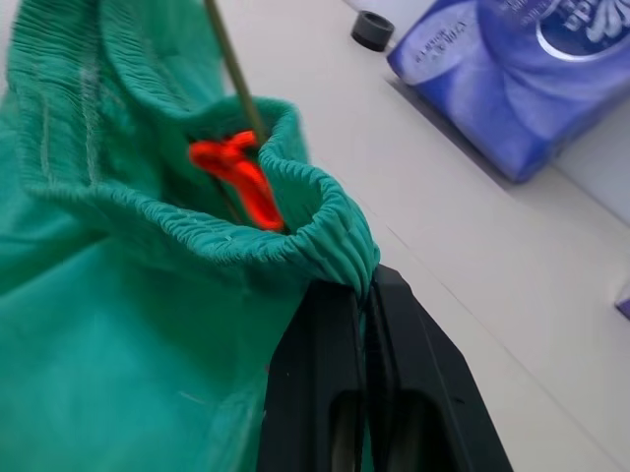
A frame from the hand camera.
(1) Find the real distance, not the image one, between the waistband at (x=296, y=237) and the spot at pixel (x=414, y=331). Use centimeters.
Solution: Close to 2.7 centimeters.
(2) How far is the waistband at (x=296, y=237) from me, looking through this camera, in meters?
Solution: Depth: 0.073 meters.
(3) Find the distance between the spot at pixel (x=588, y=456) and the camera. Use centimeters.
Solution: 24.6 centimeters.
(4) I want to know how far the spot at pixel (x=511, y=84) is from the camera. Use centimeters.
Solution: 43.2 centimeters from the camera.
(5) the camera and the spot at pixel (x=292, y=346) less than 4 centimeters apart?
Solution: No.
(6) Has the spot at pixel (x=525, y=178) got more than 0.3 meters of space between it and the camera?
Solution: Yes.
